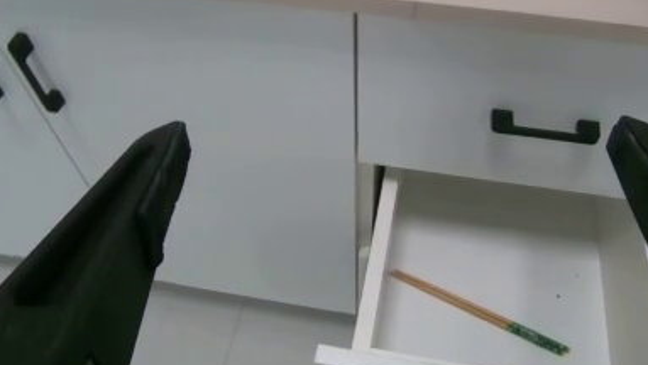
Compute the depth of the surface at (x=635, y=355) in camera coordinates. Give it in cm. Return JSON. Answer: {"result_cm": 58.8}
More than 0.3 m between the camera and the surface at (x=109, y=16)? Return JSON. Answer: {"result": true}
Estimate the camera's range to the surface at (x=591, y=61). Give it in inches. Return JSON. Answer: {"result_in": 17.8}
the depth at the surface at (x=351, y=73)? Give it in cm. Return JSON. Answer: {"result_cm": 52.2}
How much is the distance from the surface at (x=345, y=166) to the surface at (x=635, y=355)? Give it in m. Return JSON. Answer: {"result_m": 0.389}
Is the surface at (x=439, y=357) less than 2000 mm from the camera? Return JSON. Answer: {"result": true}
